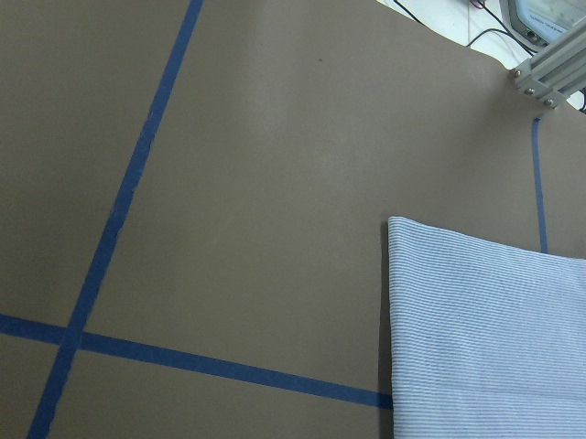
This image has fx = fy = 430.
Question: Judge whether point x=521, y=186 lies more than 100 centimeters away from the camera.
Answer: No.

Question: Does point x=443, y=400 appear closer to the camera than point x=558, y=17 in this picture?
Answer: Yes.

Question: Tell me which of point x=179, y=80 and point x=358, y=45 sits nearer to the lens.
Answer: Point x=179, y=80.

Question: What is the depth separation between point x=398, y=417 and point x=481, y=187, the farther of the two, in cm?
Answer: Roughly 12.3 centimeters.

Question: How far is point x=521, y=186 away from point x=358, y=45, in cm?
Answer: Roughly 22.7 centimeters.

Question: dist point x=558, y=17 to point x=398, y=417, in cm?
Answer: Roughly 82.3 centimeters.

Question: I'd like to know the distance between point x=179, y=80 and point x=443, y=400. Report lengths in cm.
Answer: Roughly 31.5 centimeters.

